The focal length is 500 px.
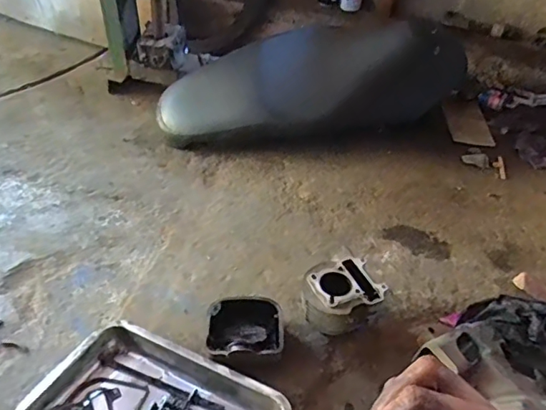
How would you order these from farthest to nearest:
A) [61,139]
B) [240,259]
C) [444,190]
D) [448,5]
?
[448,5], [61,139], [444,190], [240,259]

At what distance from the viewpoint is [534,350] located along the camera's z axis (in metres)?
0.825

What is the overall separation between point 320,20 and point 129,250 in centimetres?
93.2

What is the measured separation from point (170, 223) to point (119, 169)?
0.228 metres

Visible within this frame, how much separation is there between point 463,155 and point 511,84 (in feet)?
1.097

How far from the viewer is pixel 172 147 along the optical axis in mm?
1269

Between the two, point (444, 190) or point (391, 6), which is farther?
point (391, 6)

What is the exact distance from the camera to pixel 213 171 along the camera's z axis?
1211 millimetres

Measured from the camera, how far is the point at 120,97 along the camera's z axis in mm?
1423

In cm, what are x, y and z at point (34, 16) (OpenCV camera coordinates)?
(-77.9, -61.7, 164.2)

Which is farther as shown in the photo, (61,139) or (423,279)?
(61,139)

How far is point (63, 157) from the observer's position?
1212mm

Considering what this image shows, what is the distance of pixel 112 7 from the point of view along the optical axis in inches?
50.24

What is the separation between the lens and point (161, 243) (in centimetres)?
103.1

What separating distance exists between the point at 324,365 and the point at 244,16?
1117 mm

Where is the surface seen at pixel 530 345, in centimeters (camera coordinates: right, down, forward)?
(41.9, 22.9, 81.8)

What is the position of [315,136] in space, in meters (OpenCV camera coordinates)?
(0.103, -0.164, 1.204)

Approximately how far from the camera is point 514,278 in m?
0.927

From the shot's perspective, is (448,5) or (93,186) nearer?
(93,186)

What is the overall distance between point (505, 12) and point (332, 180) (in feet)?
2.338

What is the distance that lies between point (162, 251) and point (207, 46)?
884 mm

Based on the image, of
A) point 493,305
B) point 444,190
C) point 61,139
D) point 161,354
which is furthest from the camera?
point 61,139

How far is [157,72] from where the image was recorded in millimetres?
1360
